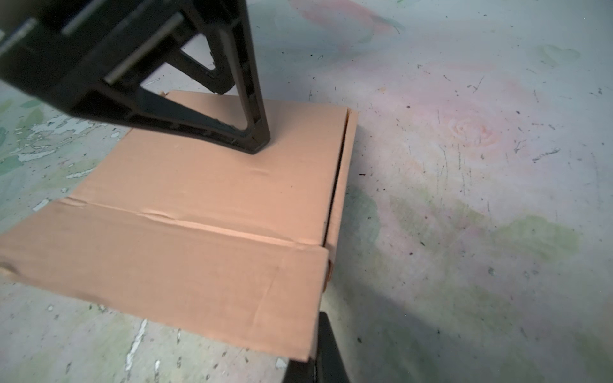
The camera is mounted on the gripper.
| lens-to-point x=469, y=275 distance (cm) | 14 |
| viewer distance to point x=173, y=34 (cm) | 6 |
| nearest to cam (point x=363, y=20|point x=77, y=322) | point x=77, y=322 |
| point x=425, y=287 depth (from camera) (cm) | 13 |
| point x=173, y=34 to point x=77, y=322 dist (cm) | 17 |
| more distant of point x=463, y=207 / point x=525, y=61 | point x=525, y=61 |
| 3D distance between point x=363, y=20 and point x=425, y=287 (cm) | 32 |
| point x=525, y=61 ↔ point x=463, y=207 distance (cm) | 21 |
